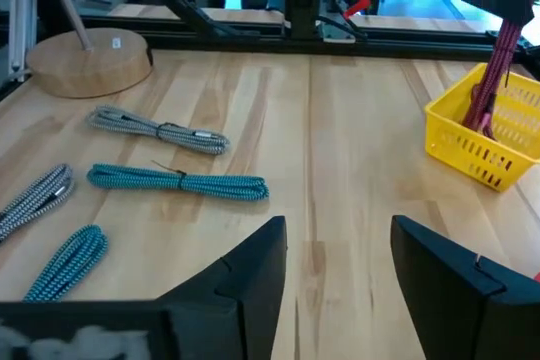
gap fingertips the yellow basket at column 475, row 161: 25.5 cm.
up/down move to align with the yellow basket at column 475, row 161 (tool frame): Down 4.0 cm.
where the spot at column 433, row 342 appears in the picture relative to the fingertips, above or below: Below.
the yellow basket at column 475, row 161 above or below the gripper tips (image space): Above.
